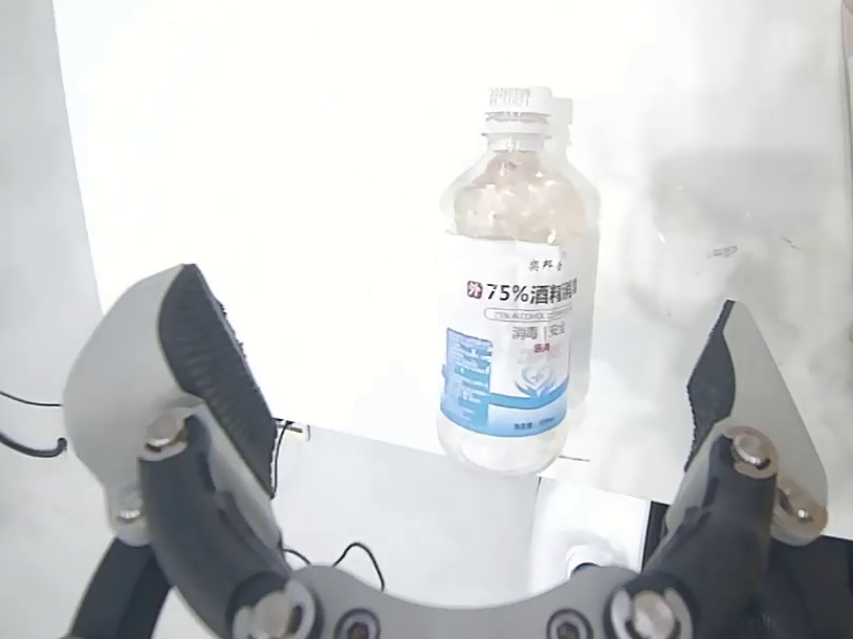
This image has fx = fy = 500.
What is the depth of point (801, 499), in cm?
8.1
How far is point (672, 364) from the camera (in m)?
0.262
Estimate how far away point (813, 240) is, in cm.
22.7
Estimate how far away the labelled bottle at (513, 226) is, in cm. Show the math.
Actual span ≈ 17.3 cm
Opposite edges: (505, 474), (518, 88)
Span in pixels = √((518 - 505)² + (474 - 88)²) = 386 px
Depth = focal length · actual span / span in pixels = 500 · 17.3 / 386 = 22.4 cm
